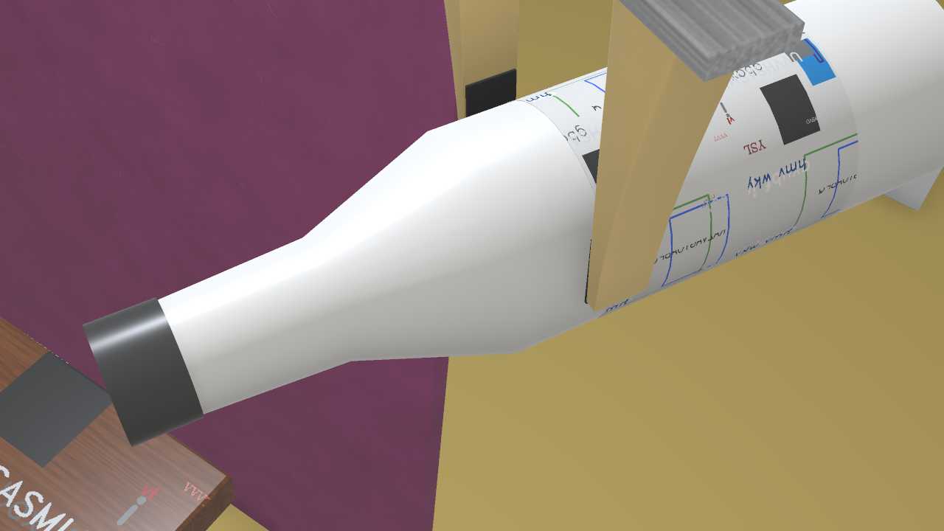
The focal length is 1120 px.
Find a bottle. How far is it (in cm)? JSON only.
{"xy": [523, 221], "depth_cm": 25.6}
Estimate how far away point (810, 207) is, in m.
0.292
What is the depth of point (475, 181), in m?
0.257
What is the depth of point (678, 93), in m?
0.203
